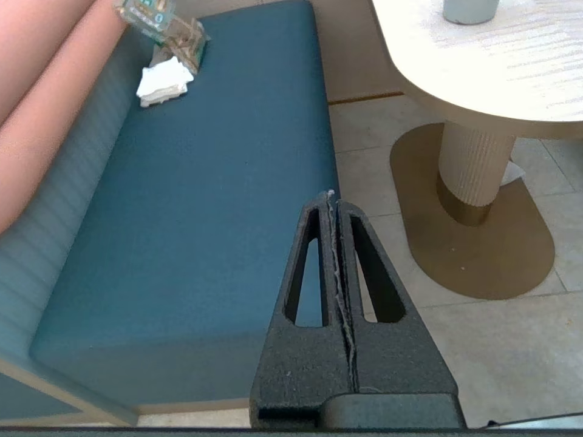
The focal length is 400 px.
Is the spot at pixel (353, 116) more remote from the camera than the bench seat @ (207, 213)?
yep
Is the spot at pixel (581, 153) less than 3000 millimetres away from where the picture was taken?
yep
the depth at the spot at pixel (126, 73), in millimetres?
Depth: 1032 millimetres.
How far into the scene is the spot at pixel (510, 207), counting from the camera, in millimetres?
Somewhere near 1143 millimetres.
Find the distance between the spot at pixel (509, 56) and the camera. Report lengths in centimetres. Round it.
The camera is 41 centimetres from the spot at pixel (509, 56).
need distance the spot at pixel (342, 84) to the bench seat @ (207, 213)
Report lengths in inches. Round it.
My estimate is 45 inches.
